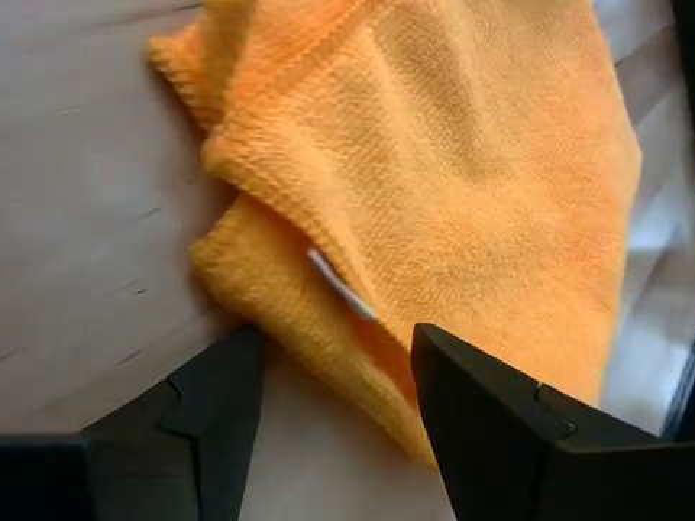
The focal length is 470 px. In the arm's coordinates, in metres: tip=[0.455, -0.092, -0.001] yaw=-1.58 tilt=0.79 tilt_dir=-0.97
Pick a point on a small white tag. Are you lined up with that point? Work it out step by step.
Small white tag: at (340, 284)
Going straight down, the gripper lands at: (335, 345)
Offset right in the image ≈ -0.001 m
Offset up in the image ≈ 0.015 m
Image right, in the arm's axes = (cos(yaw), sin(yaw)) = (cos(-1.58), sin(-1.58)) = (-0.009, -1.000)
Image up, in the arm's axes = (-sin(yaw), cos(yaw)) = (1.000, -0.009)
Move = offset right · image right + offset up · image up = -0.001 · (-0.009, -1.000) + 0.015 · (1.000, -0.009) = (0.015, 0.001) m
New position = tip + move = (0.455, -0.092) + (0.015, 0.001) = (0.470, -0.091) m
Length of the move = √(0.015² + 0.001²) = 0.015 m
Lined up (within 0.02 m)? 0.015 < 0.02, so yes
